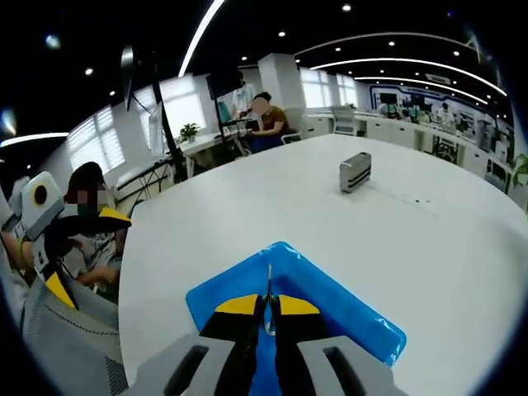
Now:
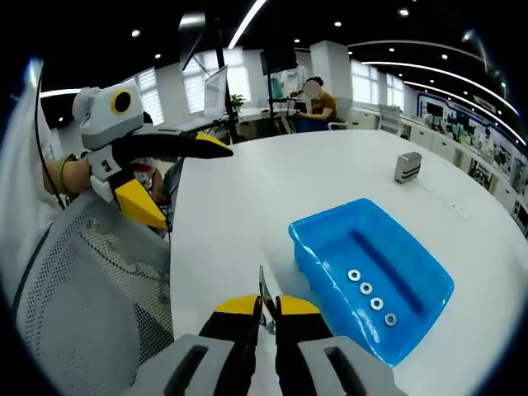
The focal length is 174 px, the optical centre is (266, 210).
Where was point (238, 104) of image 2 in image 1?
[193, 133]
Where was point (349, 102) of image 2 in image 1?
[300, 111]
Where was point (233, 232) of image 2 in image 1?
[164, 289]
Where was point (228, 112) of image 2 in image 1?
[172, 150]
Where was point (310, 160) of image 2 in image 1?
[246, 189]
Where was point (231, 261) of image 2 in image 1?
[162, 320]
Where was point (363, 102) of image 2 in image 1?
[316, 107]
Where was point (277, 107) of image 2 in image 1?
[228, 131]
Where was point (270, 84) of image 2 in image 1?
[217, 109]
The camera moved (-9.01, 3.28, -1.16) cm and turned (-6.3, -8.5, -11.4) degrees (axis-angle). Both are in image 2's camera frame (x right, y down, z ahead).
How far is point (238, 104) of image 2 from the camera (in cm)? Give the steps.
Same point in image 1: (193, 133)
Lens distortion: too large to triangulate
Depth by eye ≈ 257.3 cm
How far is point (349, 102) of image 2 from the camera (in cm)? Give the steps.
Same point in image 1: (300, 111)
Lens distortion: too large to triangulate
Depth by eye ≈ 167.5 cm
